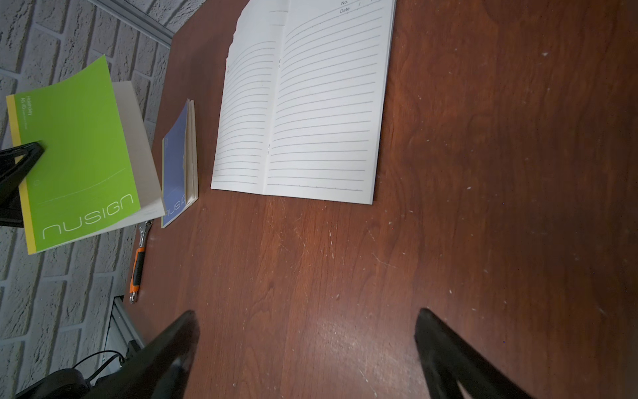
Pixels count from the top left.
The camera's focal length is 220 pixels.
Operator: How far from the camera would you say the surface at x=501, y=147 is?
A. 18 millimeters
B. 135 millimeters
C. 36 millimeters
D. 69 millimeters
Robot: B
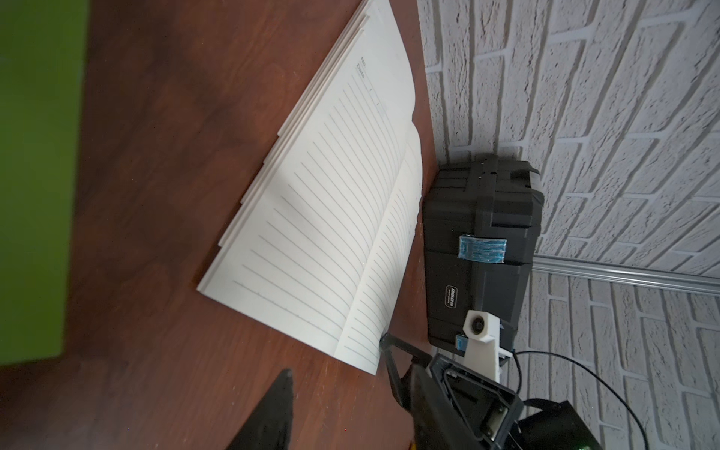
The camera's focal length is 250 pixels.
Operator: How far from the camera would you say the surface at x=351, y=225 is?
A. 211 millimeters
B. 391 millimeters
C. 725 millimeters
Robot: A
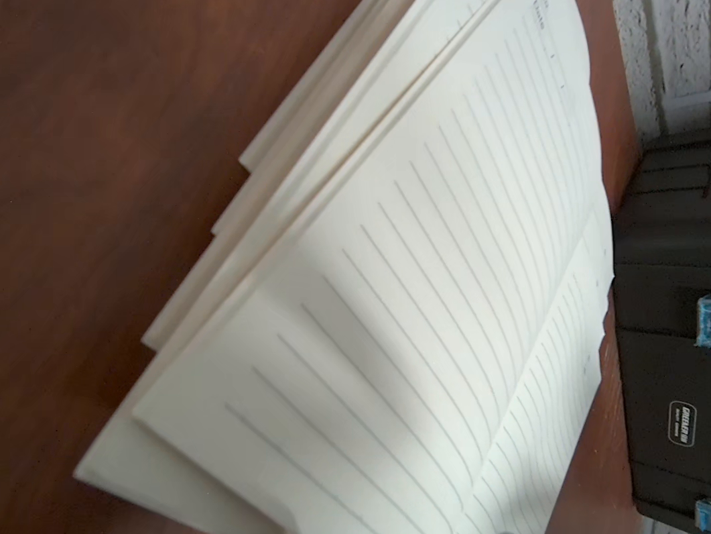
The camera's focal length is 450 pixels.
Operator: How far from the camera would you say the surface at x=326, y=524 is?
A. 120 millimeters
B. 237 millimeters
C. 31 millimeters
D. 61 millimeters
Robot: A
